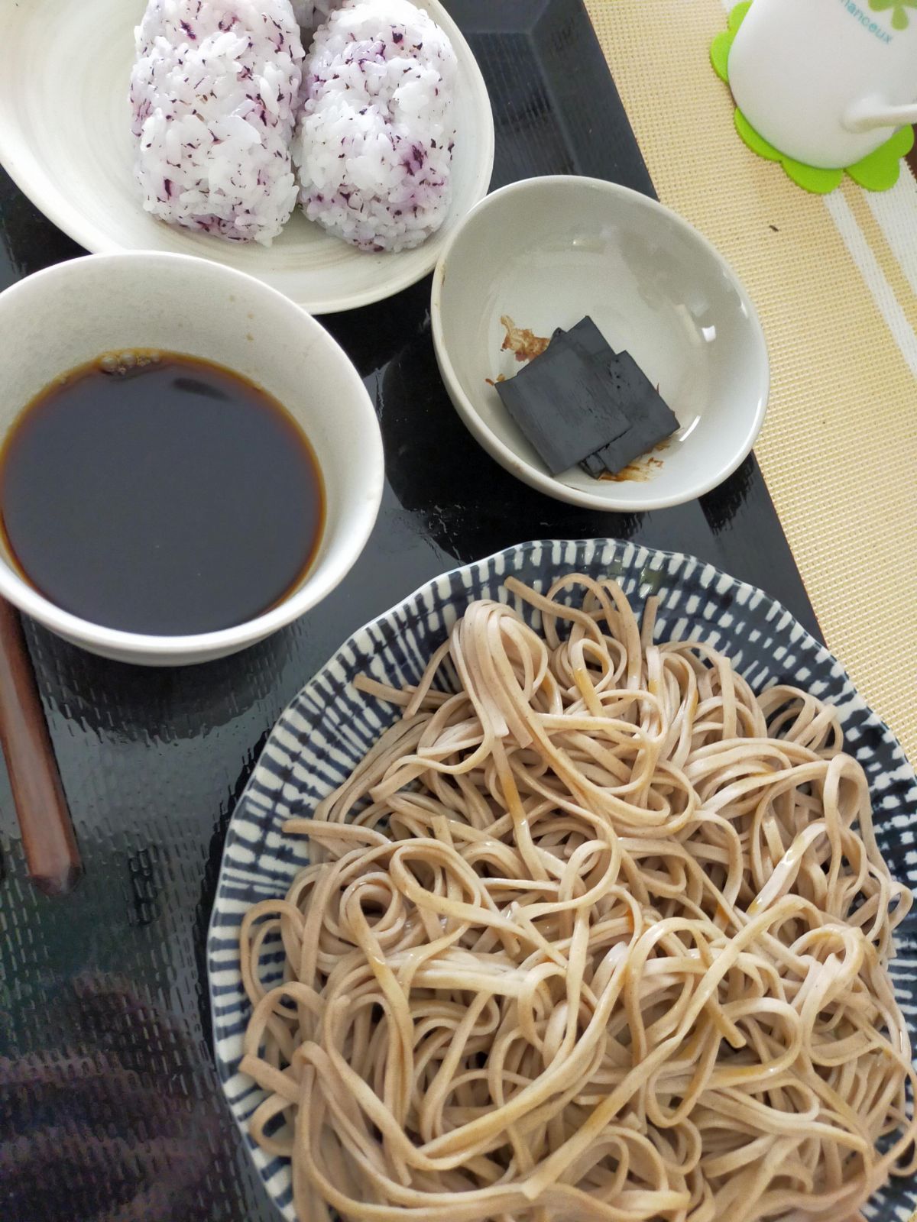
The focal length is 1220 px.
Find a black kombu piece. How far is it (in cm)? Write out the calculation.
Position in the image: (586, 403)
Endpoints: (519, 373), (664, 439)
Size in the image = √((664 − 519)² + (439 − 373)²) = 159 px
True size ≈ 4.8 cm
Distance from the camera = focal length × true size / size in the image = 1220 × 4.8 / 159 = 36.8 cm
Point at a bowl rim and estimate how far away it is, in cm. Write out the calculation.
Position in the image: (513, 455)
Endpoints: (480, 203), (697, 496)
Size in the image = √((697 − 480)² + (496 − 203)²) = 365 px
True size ≈ 10.3 cm
Distance from the camera = focal length × true size / size in the image = 1220 × 10.3 / 365 = 34.4 cm
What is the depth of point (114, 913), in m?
0.30
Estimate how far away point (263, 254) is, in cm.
34.1
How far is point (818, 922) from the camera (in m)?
0.34
